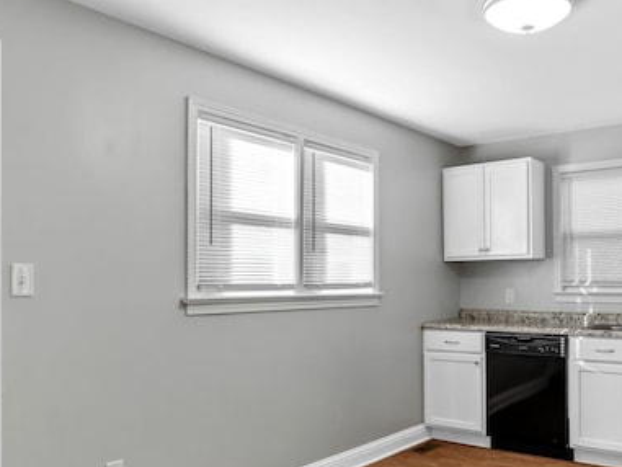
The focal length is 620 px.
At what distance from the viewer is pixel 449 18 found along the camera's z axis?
9.28 ft

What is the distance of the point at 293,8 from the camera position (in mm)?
2786

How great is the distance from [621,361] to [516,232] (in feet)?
4.11

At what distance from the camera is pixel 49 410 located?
2564 mm

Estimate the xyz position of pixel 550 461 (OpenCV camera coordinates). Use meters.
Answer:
(1.63, 1.55, 3.95)

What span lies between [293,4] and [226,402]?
1.94m

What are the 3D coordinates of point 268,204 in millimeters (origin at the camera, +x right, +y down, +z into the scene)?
(-230, -154, 3578)

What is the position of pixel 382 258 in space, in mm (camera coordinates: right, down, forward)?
(515, 183, 4381)

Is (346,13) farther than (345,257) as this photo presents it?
No

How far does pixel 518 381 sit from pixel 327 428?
140 centimetres

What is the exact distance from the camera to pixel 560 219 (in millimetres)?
4709

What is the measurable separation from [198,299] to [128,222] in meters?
0.50

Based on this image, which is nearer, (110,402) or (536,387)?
(110,402)

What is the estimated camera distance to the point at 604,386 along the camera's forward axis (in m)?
3.81

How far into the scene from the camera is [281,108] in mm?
3693

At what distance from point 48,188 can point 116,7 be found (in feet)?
2.73

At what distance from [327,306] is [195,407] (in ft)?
3.64

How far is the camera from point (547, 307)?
470cm

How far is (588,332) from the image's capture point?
3916mm

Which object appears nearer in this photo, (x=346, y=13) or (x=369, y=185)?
(x=346, y=13)

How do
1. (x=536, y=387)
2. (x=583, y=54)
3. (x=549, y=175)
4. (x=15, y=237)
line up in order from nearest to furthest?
(x=15, y=237) → (x=583, y=54) → (x=536, y=387) → (x=549, y=175)

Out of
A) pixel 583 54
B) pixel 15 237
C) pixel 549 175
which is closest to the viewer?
pixel 15 237

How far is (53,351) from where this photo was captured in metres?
2.59
